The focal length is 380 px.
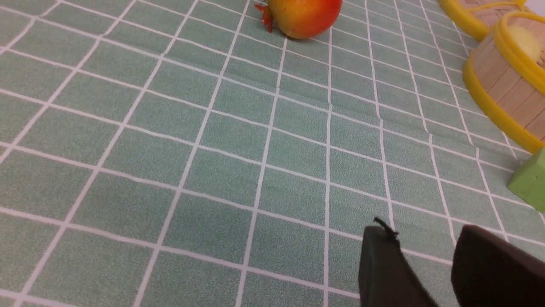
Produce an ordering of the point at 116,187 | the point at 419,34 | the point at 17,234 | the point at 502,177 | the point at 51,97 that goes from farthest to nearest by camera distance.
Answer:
the point at 419,34 > the point at 502,177 > the point at 51,97 > the point at 116,187 > the point at 17,234

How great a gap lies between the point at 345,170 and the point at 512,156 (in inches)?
8.00

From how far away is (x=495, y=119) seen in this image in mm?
414

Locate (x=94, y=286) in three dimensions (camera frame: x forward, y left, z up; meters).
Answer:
(0.185, 0.087, -0.061)

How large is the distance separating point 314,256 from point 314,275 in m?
0.012

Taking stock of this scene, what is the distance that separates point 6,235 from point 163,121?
4.57 inches

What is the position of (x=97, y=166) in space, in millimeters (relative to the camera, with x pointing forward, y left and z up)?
(230, 106, -5)

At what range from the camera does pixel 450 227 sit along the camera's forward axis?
0.289 meters

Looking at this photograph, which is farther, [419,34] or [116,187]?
[419,34]

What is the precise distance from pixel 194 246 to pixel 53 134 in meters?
0.112

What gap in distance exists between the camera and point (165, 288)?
0.639 feet

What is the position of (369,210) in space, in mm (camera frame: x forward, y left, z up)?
(274, -67, -37)

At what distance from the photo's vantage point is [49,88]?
258 millimetres

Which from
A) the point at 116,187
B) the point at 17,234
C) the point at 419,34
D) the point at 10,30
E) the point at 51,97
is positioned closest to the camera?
the point at 17,234

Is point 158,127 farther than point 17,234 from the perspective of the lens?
Yes

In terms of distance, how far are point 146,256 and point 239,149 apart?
0.101 m

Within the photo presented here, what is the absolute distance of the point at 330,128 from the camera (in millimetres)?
323

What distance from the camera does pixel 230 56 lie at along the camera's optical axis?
1.143ft

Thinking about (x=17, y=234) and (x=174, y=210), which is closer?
(x=17, y=234)

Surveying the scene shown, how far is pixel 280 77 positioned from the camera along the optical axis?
350 millimetres

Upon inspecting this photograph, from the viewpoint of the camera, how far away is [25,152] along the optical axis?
22.2 centimetres

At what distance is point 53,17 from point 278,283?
0.273 m

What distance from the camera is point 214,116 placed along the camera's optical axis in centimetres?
29.0
